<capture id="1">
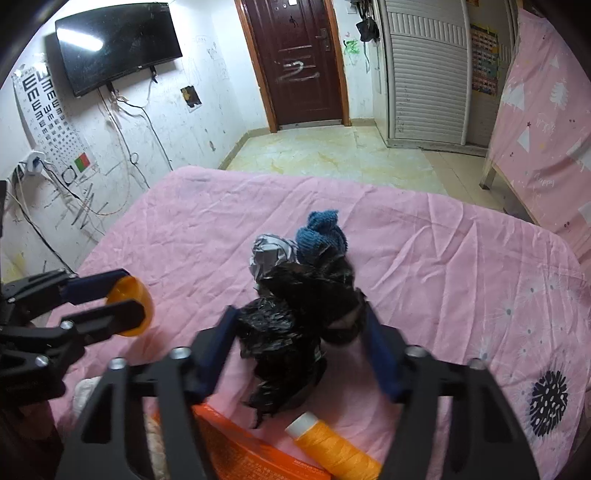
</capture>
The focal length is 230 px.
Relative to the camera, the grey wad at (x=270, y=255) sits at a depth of 12.2 cm.
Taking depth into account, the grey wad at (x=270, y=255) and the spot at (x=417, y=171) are 171.9 cm apart.
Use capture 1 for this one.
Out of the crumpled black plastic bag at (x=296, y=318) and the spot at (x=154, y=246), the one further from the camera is the spot at (x=154, y=246).
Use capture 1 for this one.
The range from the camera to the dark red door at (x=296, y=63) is 169.6 cm.
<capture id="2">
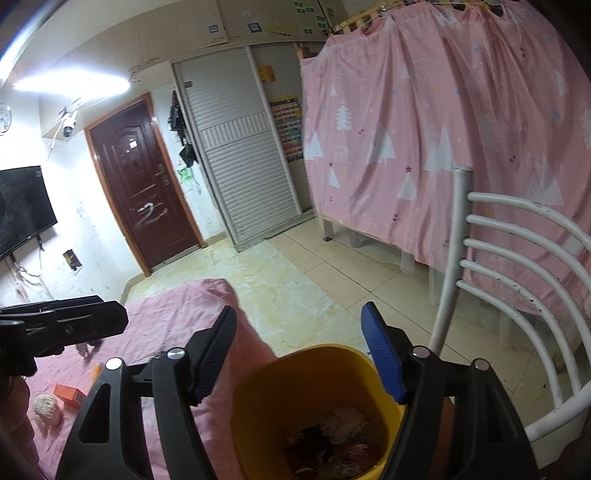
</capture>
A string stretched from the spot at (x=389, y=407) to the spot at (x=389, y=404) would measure 0.7 cm.
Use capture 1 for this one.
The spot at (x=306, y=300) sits 9.6 cm from the camera.
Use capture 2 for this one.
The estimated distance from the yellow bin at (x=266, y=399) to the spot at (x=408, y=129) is 115.9 cm.
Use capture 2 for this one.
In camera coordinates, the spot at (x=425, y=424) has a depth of 4.1 cm.
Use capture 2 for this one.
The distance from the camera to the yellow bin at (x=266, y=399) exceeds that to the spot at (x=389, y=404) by 8.1 cm.
